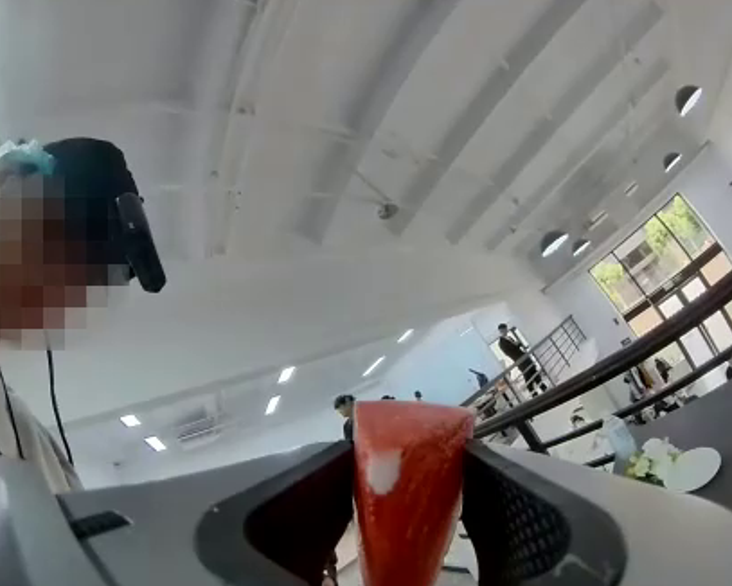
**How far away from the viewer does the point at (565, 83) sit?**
110.0 inches

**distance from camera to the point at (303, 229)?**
130.1 inches

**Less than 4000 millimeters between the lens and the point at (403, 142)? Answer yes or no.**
yes

